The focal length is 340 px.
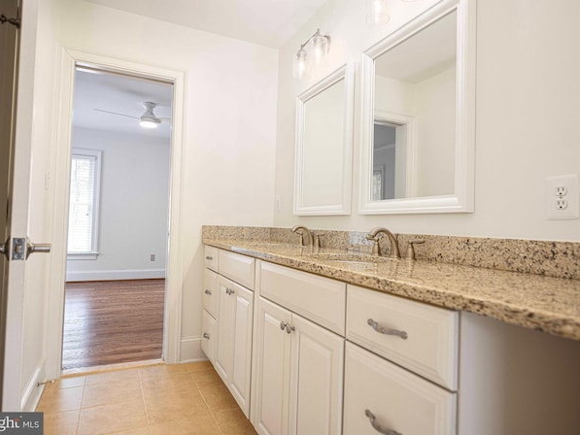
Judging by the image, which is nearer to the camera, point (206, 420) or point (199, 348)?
point (206, 420)

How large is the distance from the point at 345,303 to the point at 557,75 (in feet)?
2.87

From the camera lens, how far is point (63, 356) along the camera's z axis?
2400 millimetres

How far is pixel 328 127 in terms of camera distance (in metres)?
2.08

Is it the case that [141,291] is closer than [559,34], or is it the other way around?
[559,34]

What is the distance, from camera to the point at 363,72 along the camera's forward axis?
1760 mm

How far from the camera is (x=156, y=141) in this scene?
5.69 metres

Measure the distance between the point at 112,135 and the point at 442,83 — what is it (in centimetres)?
533

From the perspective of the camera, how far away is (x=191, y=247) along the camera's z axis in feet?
8.02

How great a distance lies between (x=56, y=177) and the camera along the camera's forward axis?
6.81 ft

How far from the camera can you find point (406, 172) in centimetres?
154

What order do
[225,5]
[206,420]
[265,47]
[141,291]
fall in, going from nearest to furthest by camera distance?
[206,420] < [225,5] < [265,47] < [141,291]

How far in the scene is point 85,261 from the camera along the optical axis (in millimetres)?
5231

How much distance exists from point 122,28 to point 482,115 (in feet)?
7.44

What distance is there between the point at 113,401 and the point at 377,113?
6.70 feet

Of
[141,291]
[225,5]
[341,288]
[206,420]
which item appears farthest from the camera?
[141,291]

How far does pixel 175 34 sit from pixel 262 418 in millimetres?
2461

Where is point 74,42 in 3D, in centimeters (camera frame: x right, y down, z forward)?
(-136, -110, 214)

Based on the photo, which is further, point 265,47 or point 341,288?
point 265,47

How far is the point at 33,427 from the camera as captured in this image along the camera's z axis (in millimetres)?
1250

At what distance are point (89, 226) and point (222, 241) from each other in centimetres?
400

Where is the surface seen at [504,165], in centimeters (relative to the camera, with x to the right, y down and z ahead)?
(69, -17, 112)

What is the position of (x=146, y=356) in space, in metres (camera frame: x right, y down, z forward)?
(-1.03, 1.00, 2.45)
